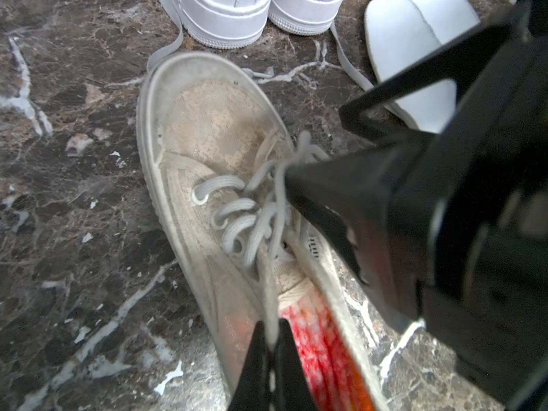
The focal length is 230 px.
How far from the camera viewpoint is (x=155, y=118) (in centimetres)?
11.8

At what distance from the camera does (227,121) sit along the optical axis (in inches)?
5.37

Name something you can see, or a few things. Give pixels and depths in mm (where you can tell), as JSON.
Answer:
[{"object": "lace", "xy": [266, 285]}, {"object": "red insole", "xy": [318, 341], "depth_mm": 98}, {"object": "shoe", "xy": [215, 124], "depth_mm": 134}]

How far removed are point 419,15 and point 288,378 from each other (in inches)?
13.70

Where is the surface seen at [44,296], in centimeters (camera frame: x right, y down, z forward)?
(-13.1, 4.9, 12.8)

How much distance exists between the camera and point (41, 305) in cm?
12.7

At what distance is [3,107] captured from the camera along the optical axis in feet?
0.454

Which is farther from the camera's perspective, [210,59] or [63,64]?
[63,64]

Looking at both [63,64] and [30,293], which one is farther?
[63,64]

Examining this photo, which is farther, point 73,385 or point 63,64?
point 63,64

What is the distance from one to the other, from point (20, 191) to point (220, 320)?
0.144m

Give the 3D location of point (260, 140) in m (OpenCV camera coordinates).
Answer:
(-0.009, -0.038, 0.141)

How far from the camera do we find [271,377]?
7.1cm

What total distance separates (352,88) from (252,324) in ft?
0.738

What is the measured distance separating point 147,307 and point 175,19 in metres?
0.209

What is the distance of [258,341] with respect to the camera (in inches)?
3.18

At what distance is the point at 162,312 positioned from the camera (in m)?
0.145

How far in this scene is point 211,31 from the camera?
17.3cm
